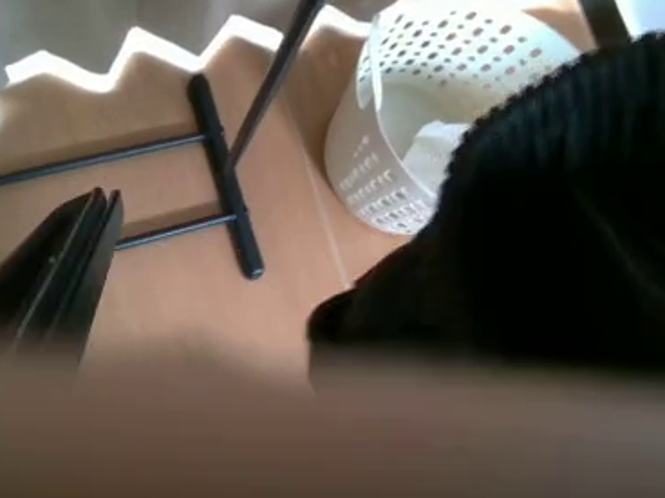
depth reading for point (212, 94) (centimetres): 120.2
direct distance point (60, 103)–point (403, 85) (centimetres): 70.7
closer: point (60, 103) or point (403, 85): point (60, 103)
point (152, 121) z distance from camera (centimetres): 114.8
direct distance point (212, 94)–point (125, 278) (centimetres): 42.1
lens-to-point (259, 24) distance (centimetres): 122.1
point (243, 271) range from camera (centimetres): 113.4
